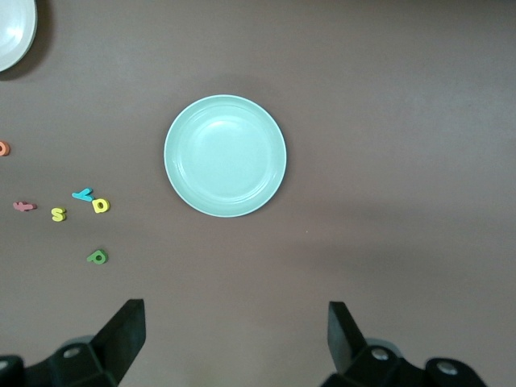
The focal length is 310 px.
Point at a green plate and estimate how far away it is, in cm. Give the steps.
Pixel: (224, 156)
Opposite edges: (225, 94), (225, 217)
Span in pixels = 217 − 94 = 123 px
Real span ≈ 20.1 cm
Depth = focal length × real span ÷ span in pixels = 310 × 20.1 ÷ 123 = 50.7 cm
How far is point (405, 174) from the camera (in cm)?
53.8
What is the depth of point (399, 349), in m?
0.611
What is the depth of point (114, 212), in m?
0.554
